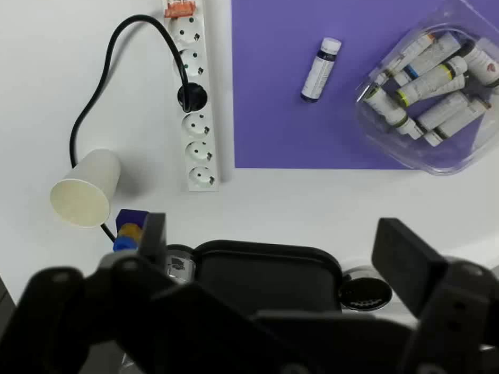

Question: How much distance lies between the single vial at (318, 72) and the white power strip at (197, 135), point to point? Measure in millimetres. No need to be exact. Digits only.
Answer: 178

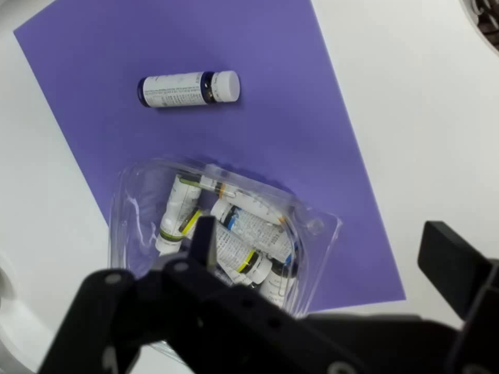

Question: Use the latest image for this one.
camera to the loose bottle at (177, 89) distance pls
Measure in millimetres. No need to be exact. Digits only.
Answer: 284

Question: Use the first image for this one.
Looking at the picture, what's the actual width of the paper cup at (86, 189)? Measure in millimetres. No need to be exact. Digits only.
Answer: 74

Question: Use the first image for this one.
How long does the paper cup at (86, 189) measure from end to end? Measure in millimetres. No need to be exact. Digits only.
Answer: 120

